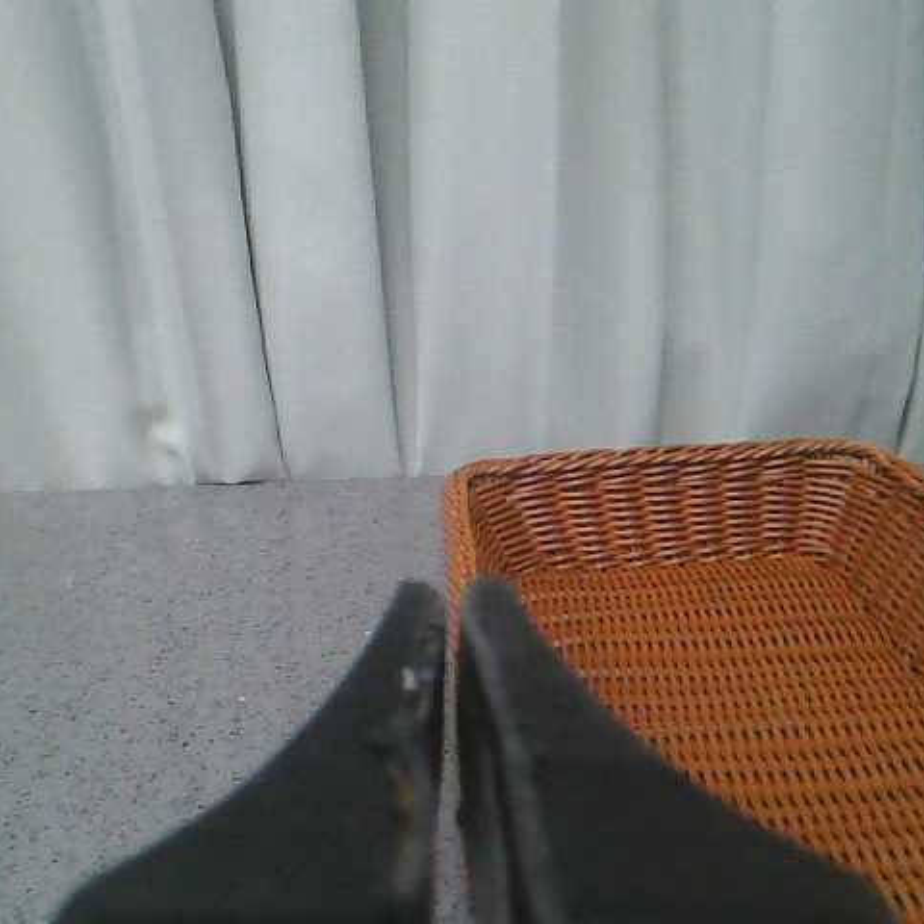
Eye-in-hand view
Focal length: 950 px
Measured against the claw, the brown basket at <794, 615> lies right.
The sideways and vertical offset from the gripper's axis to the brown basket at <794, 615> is 17 centimeters right and 18 centimeters down.
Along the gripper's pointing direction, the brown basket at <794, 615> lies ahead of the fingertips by 30 centimeters.
